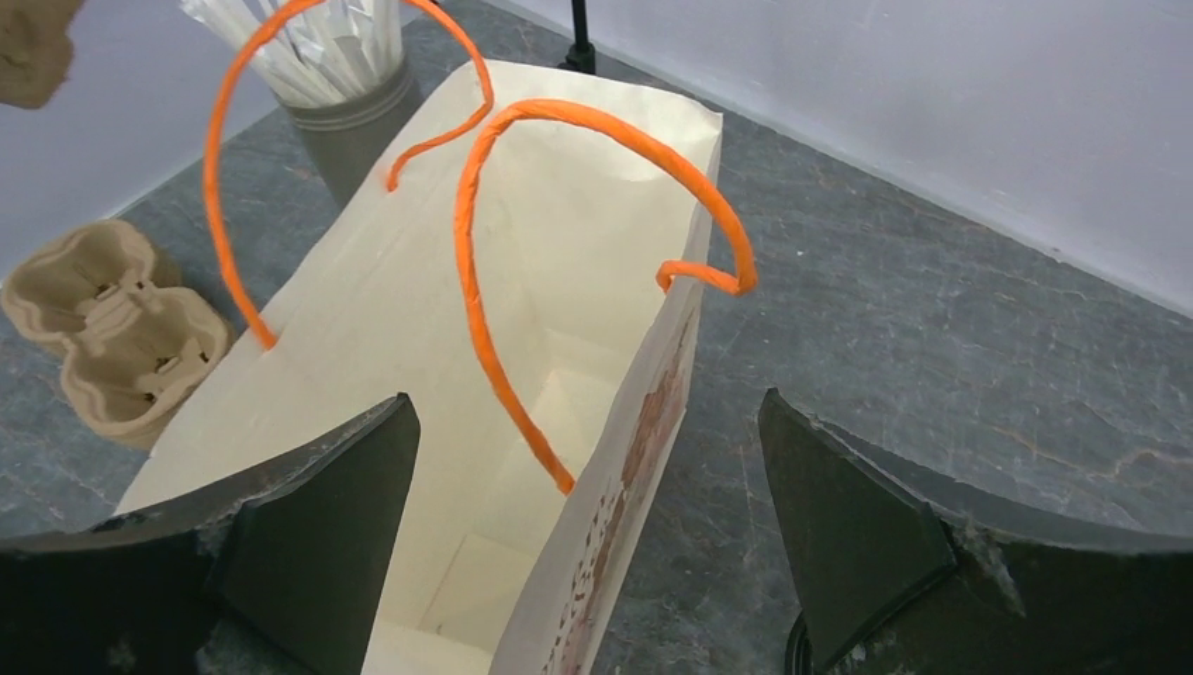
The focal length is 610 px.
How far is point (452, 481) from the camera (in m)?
0.377
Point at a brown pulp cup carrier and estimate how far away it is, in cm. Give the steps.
Position in the image: (101, 312)
Endpoints: (60, 379), (177, 273)
Span in pixels = sqrt((177 - 60)**2 + (379 - 273)**2) = 158 px
Actual span ~ 11.1 cm
Distance from the camera = focal length * actual span / span in pixels = 610 * 11.1 / 158 = 42.9 cm
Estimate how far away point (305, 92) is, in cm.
41.8
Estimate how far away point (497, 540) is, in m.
0.416
